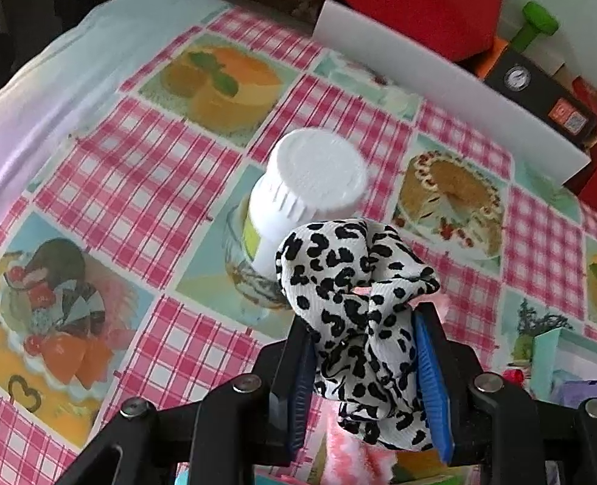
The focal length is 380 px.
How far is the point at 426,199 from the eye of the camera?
0.31 m

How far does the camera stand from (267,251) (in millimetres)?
207

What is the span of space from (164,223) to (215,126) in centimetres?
9.2

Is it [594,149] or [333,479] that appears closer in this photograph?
[333,479]

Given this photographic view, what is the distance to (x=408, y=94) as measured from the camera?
0.36m

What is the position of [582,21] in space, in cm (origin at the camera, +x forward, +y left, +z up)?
(43.2, -48.9, 39.5)

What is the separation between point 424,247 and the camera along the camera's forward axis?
0.28 m

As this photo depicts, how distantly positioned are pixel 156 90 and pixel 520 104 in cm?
39.4

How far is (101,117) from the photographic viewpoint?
0.26m

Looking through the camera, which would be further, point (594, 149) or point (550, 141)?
point (594, 149)

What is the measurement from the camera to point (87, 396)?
183 mm

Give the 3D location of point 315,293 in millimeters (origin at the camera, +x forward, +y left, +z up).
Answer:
(112, -5, -15)

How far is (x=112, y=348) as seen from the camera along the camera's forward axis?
7.94 inches

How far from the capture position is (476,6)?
0.35m

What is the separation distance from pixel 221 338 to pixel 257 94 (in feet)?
0.68

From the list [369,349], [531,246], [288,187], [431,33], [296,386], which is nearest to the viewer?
[296,386]

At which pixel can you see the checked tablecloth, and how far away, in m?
[133,177], 0.247 m

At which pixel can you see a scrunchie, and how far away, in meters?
(358,287), 0.114 meters

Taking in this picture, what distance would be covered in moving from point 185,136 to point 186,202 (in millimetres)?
58
